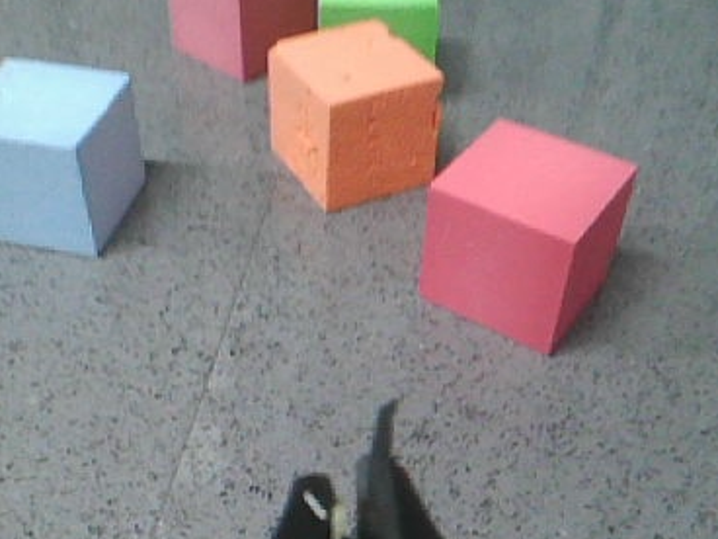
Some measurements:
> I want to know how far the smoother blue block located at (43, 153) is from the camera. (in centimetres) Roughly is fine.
roughly 39 cm
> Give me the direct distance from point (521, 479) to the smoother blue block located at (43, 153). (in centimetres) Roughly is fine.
roughly 23 cm
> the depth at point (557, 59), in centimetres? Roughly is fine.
roughly 57 cm
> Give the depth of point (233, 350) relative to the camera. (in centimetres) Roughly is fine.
roughly 38 cm
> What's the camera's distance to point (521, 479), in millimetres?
roughly 341 mm
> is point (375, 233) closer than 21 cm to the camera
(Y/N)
N
